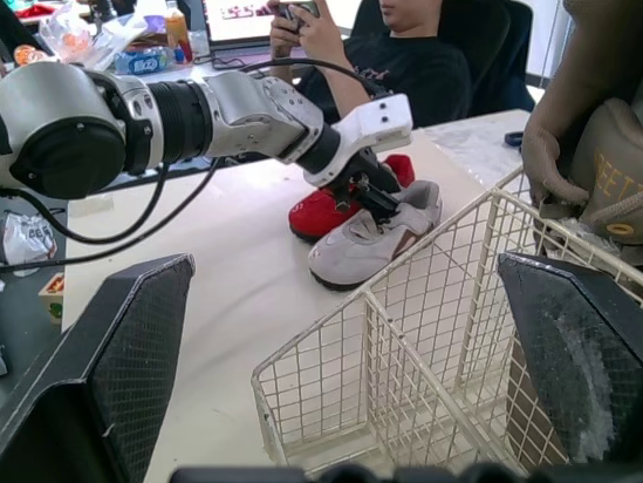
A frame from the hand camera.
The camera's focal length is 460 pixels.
**Question:** The surface at <464, 163> is how far from the camera? Reply in plain English.
**Answer:** Close to 66 centimeters.

**Question:** Tell me by how much the surface at <525, 54> is farther from the camera than the surface at <267, 175>. Reply in plain English.
**Answer:** The surface at <525, 54> is 37 centimeters farther back.

**Question:** What's the length of the vector from the surface at <294, 34> to the surface at <567, 287>? Reply in plain English.
**Answer:** About 81 centimeters, straight-line.

**Question:** How far away does the surface at <285, 149> sit from the point where this was shot? Reply in plain English.
**Answer:** Maybe 42 centimeters.

**Question:** I'm trying to figure out if the surface at <294, 34> or the surface at <63, 84> is closer to the camera. Which? Reply in plain English.
**Answer:** Looks like the surface at <63, 84>.

